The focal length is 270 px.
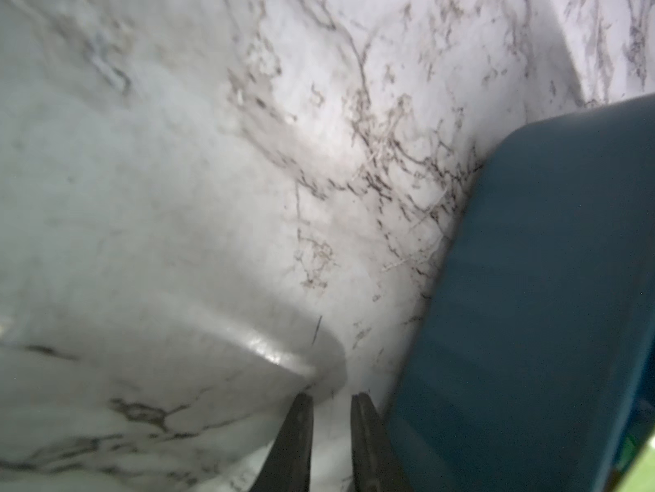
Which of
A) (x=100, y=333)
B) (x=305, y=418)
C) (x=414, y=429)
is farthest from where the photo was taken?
(x=414, y=429)

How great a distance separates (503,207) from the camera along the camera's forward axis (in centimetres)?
10.8

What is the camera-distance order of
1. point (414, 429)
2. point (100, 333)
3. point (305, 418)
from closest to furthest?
point (100, 333) → point (305, 418) → point (414, 429)

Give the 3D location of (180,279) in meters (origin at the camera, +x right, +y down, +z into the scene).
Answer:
(-0.036, 0.008, 0.067)

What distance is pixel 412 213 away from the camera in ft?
0.352

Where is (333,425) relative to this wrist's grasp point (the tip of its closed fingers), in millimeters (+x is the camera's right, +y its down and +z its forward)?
(2, 13, 11)

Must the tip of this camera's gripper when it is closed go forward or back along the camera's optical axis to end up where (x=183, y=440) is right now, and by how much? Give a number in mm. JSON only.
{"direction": "back", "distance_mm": 20}

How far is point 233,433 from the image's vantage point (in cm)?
8.3

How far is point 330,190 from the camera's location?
8.6 cm

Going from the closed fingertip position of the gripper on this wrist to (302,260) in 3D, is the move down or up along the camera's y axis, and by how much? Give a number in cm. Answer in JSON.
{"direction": "up", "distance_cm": 4.8}

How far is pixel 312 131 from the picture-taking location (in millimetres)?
79

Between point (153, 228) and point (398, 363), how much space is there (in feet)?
0.343

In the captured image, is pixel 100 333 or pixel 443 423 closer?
pixel 100 333

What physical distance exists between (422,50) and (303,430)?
0.392ft

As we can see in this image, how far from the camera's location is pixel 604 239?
80 mm

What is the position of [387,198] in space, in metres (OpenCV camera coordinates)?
(0.021, -0.016, 0.099)

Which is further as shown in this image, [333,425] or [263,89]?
[333,425]

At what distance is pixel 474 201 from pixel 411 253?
0.120 ft

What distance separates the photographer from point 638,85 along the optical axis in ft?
0.703

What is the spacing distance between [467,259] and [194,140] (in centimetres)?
10.4

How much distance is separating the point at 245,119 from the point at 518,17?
130 millimetres

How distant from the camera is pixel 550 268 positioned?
8.8 cm

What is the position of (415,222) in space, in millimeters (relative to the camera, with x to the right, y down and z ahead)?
(35, -9, 109)

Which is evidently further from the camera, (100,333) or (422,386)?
(422,386)

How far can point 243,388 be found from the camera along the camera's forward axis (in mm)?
82

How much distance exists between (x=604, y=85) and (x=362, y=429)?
248 mm

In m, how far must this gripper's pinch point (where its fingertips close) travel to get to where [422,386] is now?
0.040
